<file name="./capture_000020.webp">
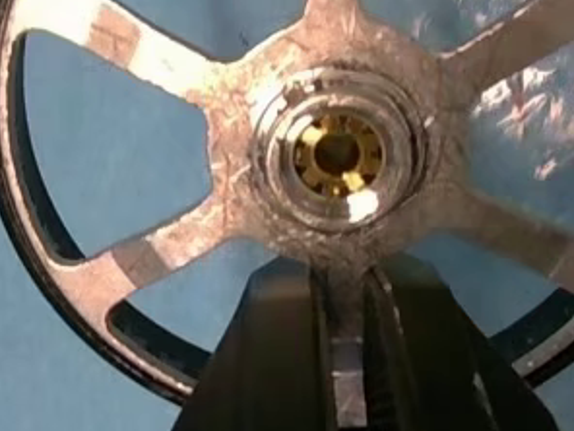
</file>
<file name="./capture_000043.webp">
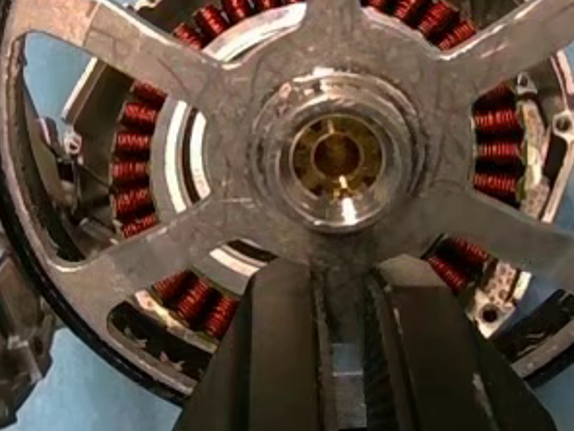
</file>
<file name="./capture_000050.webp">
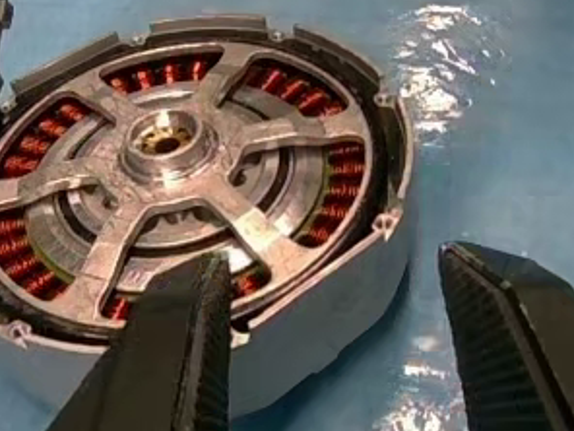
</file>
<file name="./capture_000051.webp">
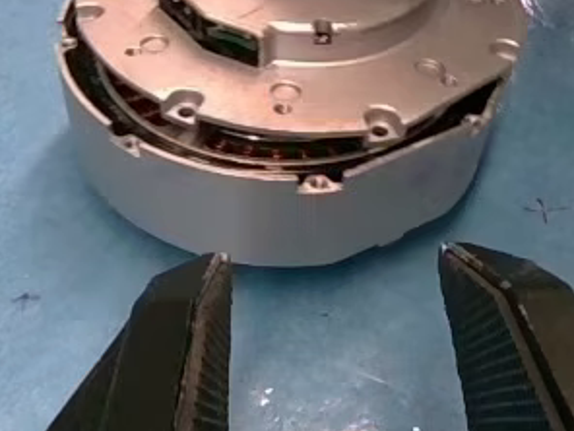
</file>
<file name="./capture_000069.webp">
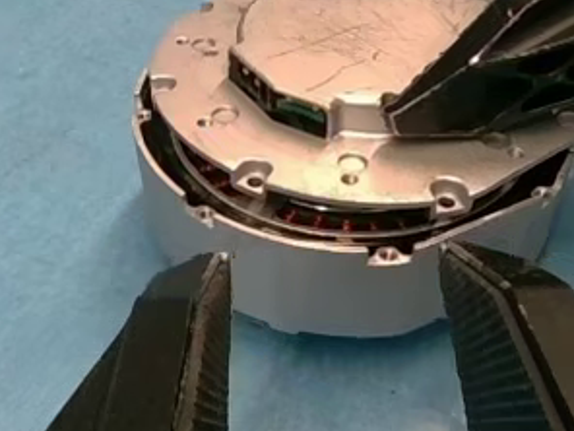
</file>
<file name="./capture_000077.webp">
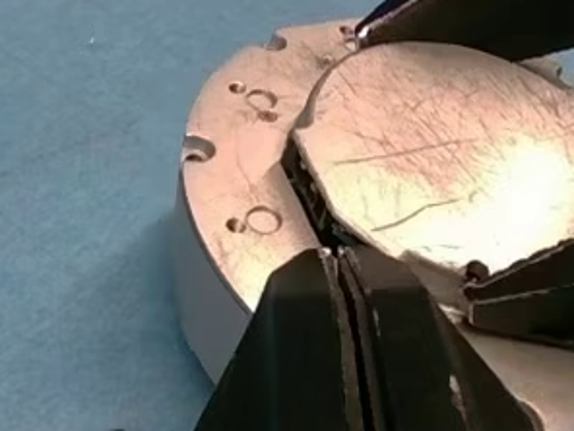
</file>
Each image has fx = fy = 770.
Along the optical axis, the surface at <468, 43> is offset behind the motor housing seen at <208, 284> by 1.3 inches.
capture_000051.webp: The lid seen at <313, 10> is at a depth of 5.4 inches.
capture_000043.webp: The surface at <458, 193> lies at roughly 3.5 inches from the camera.
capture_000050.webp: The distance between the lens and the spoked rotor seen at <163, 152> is 6.1 inches.
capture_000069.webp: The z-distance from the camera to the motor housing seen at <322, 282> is 5.4 inches.
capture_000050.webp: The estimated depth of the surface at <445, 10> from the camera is 9.5 inches.
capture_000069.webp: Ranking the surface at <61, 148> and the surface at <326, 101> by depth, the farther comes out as the surface at <61, 148>.
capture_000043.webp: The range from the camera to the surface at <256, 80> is 3.4 inches.
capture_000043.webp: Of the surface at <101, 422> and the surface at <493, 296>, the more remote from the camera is the surface at <101, 422>.
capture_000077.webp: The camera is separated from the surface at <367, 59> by 5.5 inches.
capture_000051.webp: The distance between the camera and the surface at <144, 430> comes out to 2.6 inches.
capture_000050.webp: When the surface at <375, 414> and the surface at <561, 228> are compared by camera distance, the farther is the surface at <561, 228>.
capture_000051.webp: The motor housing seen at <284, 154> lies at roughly 5.2 inches from the camera.
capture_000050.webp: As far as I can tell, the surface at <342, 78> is 6.4 inches from the camera.
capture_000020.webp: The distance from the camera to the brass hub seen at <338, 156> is 3.7 inches.
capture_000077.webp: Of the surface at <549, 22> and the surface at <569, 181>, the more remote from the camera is the surface at <549, 22>.
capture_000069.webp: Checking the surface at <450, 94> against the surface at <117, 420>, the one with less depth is the surface at <117, 420>.
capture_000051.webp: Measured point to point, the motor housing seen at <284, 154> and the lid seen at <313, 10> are 1.1 inches apart.
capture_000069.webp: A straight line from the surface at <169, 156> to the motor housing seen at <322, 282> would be 1.6 inches long.
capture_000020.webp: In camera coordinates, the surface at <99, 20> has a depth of 3.5 inches.
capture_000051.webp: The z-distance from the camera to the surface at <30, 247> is 6.2 inches.
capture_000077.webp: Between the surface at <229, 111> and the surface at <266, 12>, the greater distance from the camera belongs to the surface at <266, 12>.
